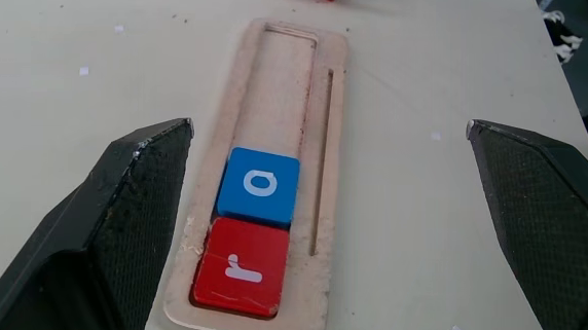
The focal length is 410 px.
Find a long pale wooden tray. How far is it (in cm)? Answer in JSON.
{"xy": [278, 90], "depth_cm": 20.9}
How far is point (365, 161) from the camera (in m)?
0.20
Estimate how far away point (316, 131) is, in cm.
19.8
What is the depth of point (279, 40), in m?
0.23
